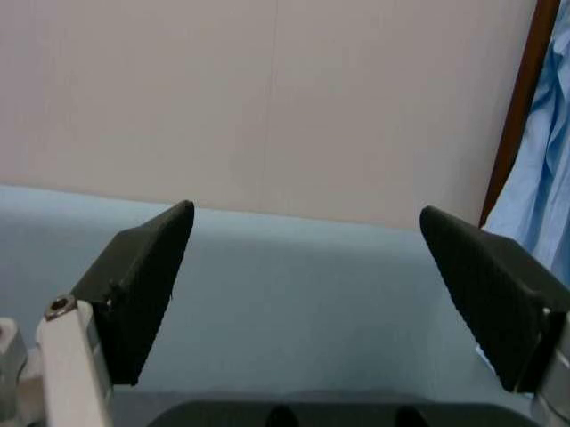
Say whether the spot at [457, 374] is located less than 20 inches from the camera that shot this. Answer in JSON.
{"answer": false}
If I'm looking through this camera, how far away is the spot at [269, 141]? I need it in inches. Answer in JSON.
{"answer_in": 31.2}
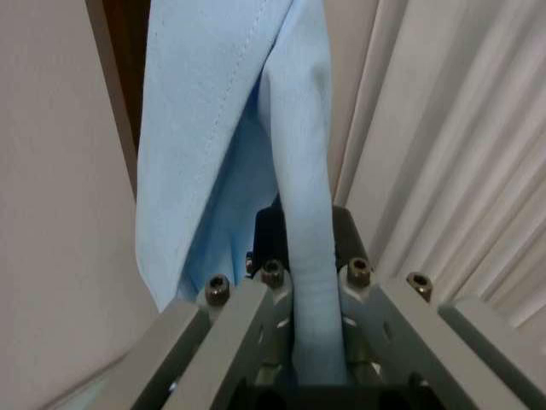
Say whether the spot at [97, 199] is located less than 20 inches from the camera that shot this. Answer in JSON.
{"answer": true}
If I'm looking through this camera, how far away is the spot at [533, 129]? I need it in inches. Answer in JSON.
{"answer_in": 13.5}
